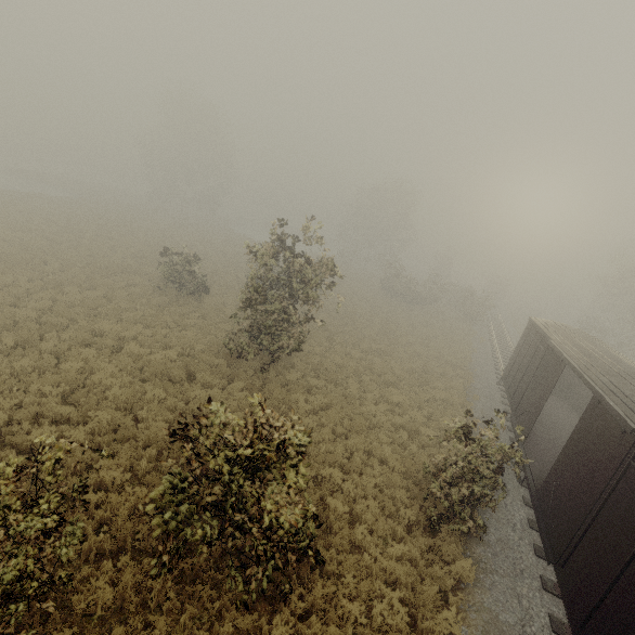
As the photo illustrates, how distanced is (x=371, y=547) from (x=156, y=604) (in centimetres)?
490

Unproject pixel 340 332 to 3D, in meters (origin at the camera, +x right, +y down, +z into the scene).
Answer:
(1.59, 0.97, 23.37)

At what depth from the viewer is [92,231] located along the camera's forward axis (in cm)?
2918

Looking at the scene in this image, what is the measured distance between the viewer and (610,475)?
22.9 feet

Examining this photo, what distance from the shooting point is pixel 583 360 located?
11.0 metres

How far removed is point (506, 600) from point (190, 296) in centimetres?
1954

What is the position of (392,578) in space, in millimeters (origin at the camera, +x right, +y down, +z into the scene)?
(1752, 6030, 8132)

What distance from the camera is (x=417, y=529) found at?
10.0 metres

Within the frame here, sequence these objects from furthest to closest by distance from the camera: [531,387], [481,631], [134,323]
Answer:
[134,323], [531,387], [481,631]

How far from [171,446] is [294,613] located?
528 cm

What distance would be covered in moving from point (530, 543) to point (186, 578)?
9039mm

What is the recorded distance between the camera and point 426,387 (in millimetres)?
18548

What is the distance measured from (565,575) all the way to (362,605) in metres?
4.24

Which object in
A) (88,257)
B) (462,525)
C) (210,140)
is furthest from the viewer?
(210,140)

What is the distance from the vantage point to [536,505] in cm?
936

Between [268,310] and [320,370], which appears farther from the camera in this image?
[320,370]

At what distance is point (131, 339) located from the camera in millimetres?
15277

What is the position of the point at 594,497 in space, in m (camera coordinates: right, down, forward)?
(5.76, 3.75, 7.22)

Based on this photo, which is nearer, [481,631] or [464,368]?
[481,631]

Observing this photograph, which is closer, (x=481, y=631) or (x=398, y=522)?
(x=481, y=631)
